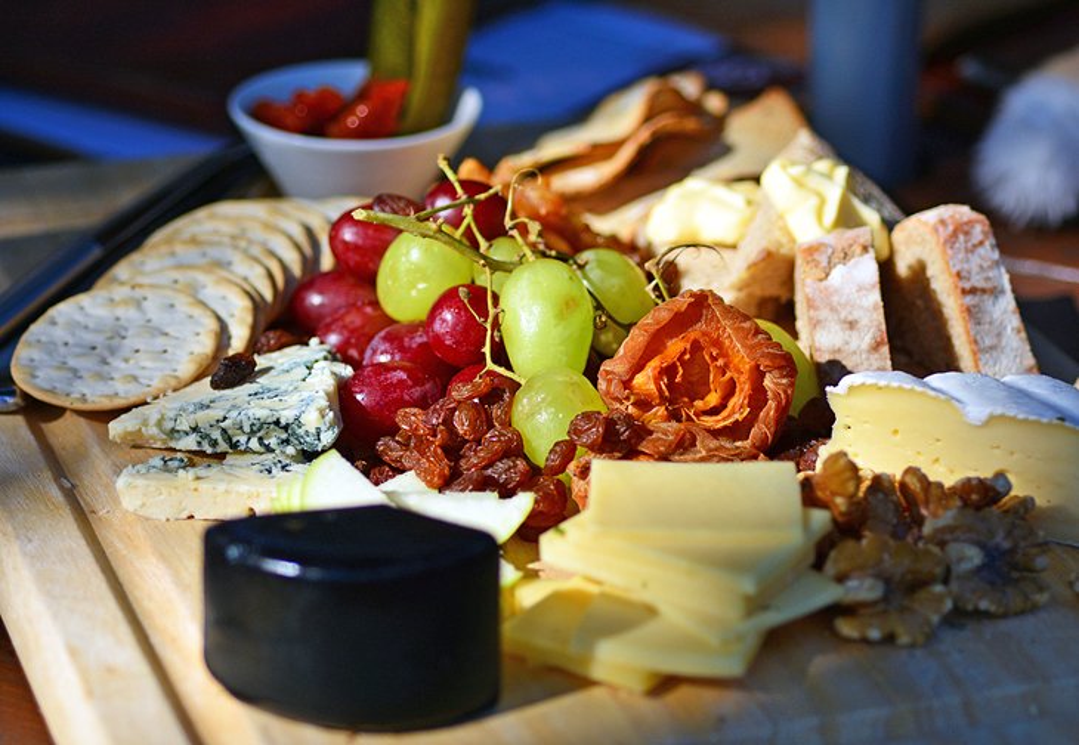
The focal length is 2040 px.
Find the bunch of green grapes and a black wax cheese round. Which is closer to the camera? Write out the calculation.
Bunch of green grapes: pixel (526, 312), depth ≈ 52.6 cm
Black wax cheese round: pixel (355, 617), depth ≈ 42.7 cm
Depths: 42.7 < 52.6
Closer: black wax cheese round
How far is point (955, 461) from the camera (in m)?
0.501
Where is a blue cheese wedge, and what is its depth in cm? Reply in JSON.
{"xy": [249, 408], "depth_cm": 52.7}
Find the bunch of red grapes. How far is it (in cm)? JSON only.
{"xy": [385, 337], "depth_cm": 55.8}
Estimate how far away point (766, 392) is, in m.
0.512
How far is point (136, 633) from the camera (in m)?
0.468
